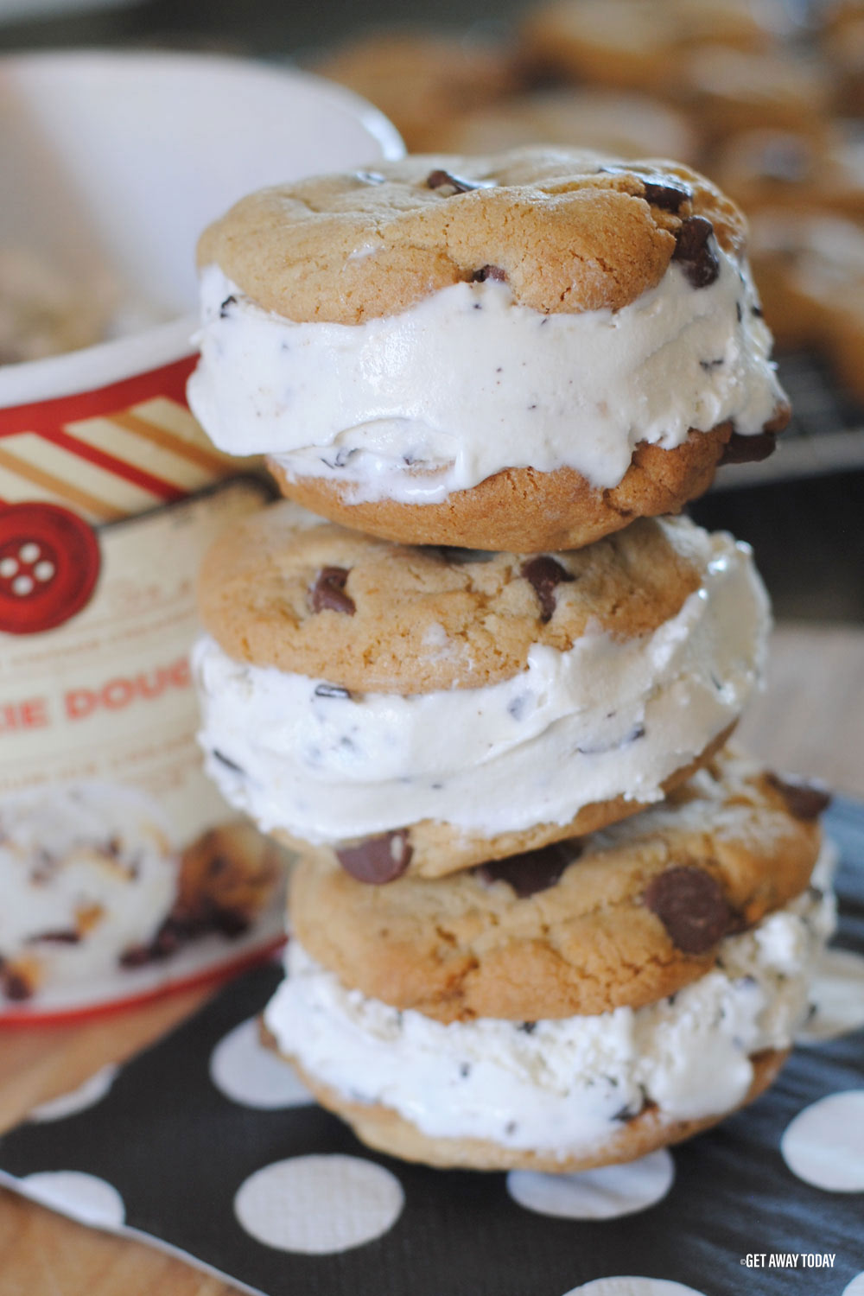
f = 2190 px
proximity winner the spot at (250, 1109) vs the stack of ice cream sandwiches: The stack of ice cream sandwiches
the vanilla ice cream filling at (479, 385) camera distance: 26.4 cm
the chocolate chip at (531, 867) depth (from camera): 30.0 cm
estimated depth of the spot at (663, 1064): 29.8 cm
